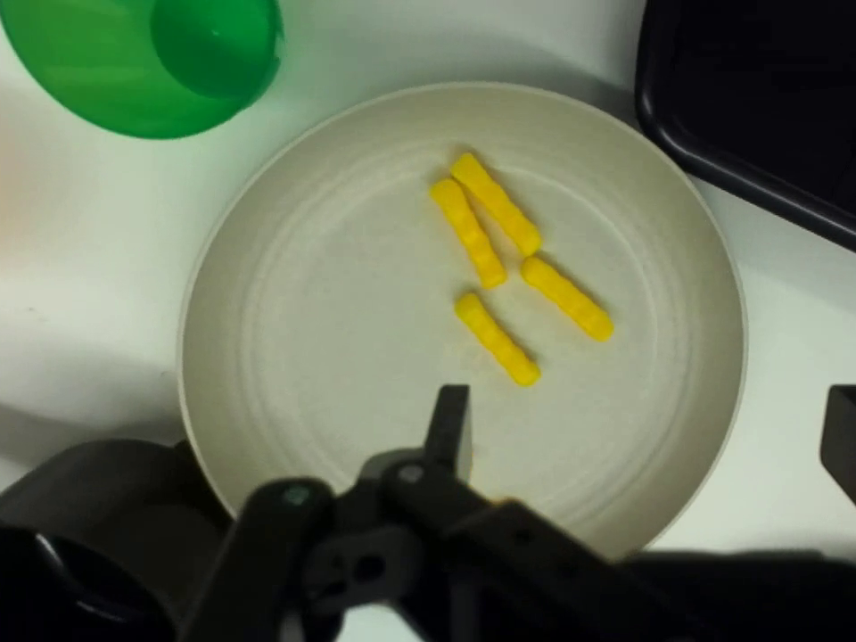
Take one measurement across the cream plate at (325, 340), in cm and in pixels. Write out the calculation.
Actual span ≈ 23.5 cm
Edges: (196, 276), (743, 343)
Span in pixels = √((743 - 196)² + (343 - 276)²) = 551 px
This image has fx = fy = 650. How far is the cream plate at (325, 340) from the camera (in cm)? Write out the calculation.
Distance from the camera = focal length × actual span / span in pixels = 650 × 23.5 / 551 = 27.7 cm
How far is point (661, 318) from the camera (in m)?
0.311
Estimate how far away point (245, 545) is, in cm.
9.6
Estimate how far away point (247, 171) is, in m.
0.280
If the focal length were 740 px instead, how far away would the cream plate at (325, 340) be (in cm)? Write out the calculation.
Distance from the camera = focal length × actual span / span in pixels = 740 × 23.5 / 551 = 31.6 cm
